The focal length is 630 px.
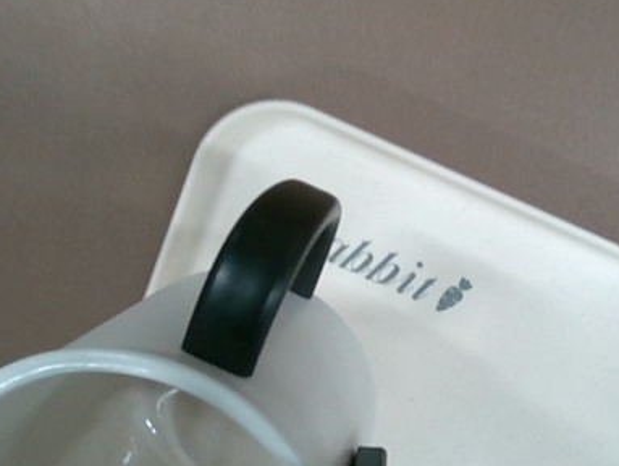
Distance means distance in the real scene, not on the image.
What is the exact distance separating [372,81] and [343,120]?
0.018 m

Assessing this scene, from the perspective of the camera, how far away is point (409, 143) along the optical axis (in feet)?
0.786

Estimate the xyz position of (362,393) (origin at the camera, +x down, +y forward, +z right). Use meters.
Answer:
(0.047, 0.182, 0.016)

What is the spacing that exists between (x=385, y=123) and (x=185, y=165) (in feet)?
0.267

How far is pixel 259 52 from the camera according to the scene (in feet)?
0.805

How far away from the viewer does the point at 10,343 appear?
0.929 ft

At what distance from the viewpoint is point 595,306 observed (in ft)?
0.760

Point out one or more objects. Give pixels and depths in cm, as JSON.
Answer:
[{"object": "tray", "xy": [585, 361], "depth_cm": 23.5}]

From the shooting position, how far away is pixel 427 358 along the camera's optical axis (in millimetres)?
247

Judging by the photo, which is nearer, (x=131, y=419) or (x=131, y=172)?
(x=131, y=419)

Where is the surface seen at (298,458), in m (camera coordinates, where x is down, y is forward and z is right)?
(0.044, 0.121, -0.002)

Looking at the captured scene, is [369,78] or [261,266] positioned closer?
[261,266]

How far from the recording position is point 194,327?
130 mm

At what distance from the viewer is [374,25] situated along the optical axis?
236mm

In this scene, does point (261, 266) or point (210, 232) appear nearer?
point (261, 266)

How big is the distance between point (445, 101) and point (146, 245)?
133 mm

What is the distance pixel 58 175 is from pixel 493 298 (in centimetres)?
18.2

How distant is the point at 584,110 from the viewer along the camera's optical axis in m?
0.226
